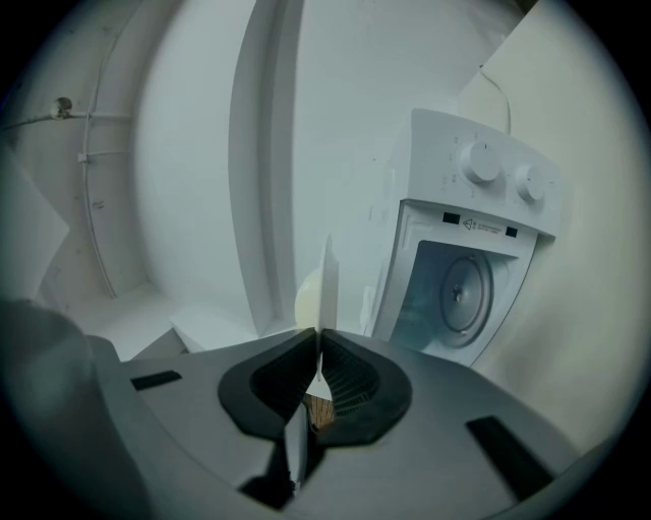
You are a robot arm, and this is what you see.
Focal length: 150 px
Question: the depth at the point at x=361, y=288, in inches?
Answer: Somewhere near 23.8 inches.

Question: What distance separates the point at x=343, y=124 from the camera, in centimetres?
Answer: Roughly 41.5 centimetres from the viewpoint.

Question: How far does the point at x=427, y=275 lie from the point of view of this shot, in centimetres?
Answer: About 43.3 centimetres.

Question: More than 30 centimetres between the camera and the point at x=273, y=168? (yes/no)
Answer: yes

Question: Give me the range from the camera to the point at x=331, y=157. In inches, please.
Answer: Roughly 18.4 inches.

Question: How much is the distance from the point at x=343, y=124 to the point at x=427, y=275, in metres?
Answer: ~0.567 metres

